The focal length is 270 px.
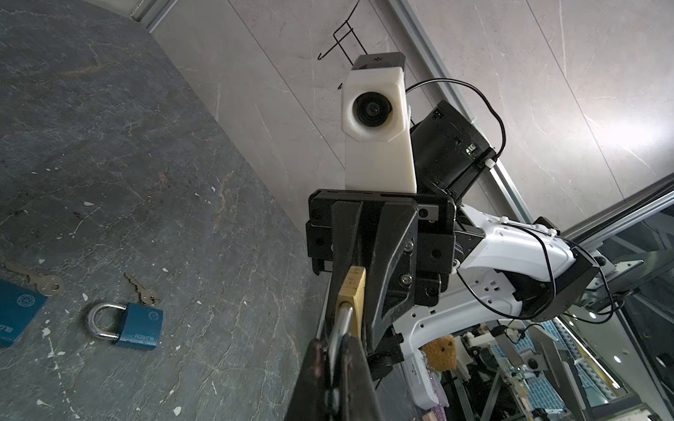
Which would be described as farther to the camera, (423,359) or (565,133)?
(423,359)

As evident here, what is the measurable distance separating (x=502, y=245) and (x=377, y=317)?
0.888ft

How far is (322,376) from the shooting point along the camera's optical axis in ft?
0.26

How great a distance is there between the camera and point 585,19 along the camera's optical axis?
553 millimetres

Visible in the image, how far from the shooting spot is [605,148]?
2.048 ft

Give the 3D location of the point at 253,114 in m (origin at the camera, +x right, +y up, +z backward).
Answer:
(-0.215, 0.232, -0.690)

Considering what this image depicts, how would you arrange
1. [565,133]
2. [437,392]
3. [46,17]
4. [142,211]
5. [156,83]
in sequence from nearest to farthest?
[142,211]
[46,17]
[156,83]
[565,133]
[437,392]

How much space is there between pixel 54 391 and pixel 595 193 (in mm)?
963

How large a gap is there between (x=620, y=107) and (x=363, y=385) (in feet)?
2.77

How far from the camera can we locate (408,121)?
0.16 metres

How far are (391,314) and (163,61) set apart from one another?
69.4cm

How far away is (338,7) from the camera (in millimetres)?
595

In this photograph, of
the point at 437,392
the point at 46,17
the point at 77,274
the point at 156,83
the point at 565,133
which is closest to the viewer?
the point at 77,274

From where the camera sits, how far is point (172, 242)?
36.5 centimetres

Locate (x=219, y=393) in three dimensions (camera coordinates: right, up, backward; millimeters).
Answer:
(-134, -193, -313)

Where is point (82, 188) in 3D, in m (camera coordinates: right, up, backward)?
(-0.285, 0.023, -0.301)

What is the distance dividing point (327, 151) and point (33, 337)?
1.903ft

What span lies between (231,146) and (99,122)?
286 mm

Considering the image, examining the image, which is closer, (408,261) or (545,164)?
(408,261)

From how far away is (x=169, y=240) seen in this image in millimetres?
362

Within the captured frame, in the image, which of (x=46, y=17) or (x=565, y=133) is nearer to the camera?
(x=46, y=17)

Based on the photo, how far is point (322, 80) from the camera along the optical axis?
0.65 metres

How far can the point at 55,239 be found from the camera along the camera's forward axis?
0.843 feet
